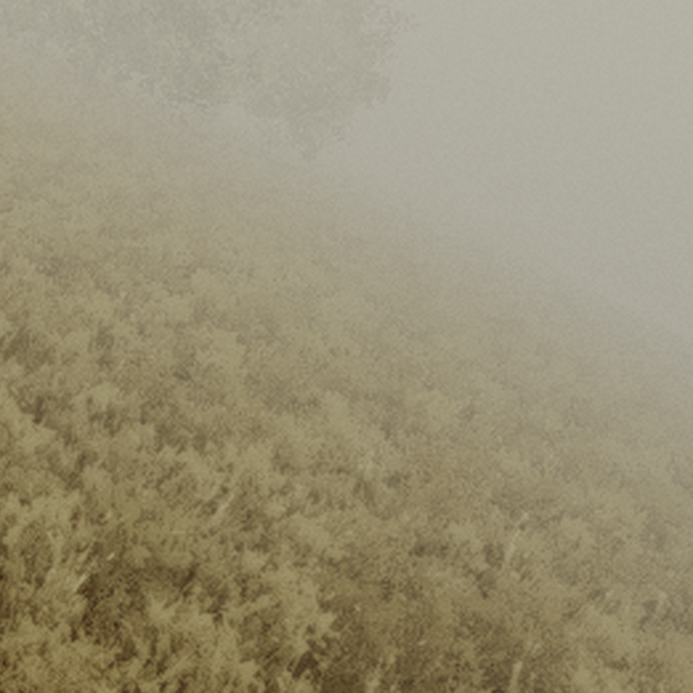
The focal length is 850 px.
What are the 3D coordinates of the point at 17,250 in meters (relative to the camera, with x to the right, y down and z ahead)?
(-3.40, -0.95, 8.36)

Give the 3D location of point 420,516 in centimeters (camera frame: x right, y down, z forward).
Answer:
(52, 132, 775)

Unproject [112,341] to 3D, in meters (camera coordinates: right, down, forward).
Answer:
(-2.31, -0.04, 8.28)

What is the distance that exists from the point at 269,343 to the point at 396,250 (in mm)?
14626

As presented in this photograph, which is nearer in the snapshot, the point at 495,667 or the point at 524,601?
the point at 495,667

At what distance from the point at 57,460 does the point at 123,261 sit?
4510mm

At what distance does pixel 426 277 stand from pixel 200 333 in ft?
43.9

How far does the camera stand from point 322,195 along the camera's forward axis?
27769mm

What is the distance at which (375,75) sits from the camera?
3168 centimetres

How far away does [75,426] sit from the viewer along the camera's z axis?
5970 mm

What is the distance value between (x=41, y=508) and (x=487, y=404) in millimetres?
9056

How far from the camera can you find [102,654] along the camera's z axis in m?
3.56

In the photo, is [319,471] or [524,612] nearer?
[524,612]

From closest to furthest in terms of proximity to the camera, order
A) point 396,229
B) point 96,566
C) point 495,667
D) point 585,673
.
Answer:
point 96,566 < point 585,673 < point 495,667 < point 396,229

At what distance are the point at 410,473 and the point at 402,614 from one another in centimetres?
350

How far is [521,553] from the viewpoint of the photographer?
29.0ft

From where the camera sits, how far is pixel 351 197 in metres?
33.2

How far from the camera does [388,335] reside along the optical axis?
13398 millimetres

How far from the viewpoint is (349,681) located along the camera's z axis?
5.57 meters

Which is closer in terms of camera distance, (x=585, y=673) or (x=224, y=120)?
(x=585, y=673)

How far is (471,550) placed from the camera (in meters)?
7.83

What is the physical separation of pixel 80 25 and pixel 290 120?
10462 mm

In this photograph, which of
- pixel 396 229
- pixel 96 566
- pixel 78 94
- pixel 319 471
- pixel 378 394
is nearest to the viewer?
pixel 96 566
